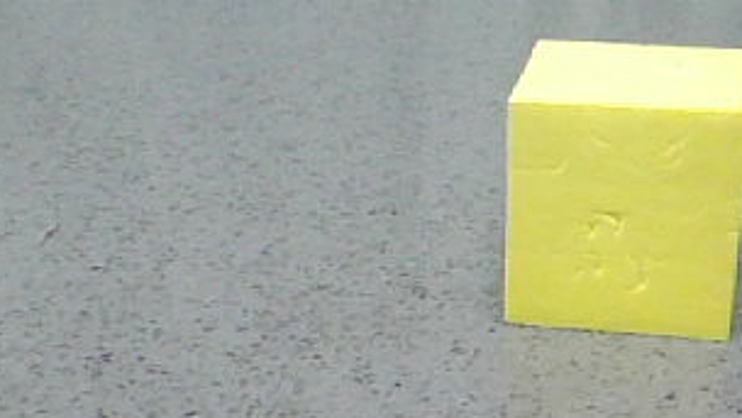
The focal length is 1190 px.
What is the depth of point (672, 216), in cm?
29.9
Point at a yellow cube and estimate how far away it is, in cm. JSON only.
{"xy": [630, 135], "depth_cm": 29.1}
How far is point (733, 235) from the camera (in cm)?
29.9
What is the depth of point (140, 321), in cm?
32.1
